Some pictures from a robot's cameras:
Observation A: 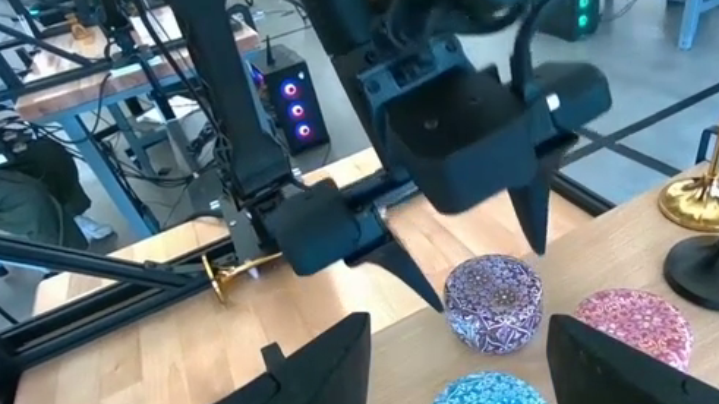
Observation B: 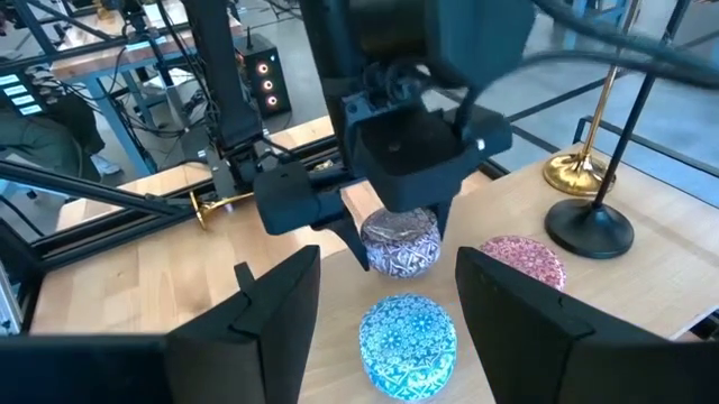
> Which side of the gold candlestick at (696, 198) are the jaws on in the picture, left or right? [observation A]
Left.
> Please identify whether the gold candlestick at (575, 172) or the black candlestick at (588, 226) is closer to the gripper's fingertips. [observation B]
The black candlestick.
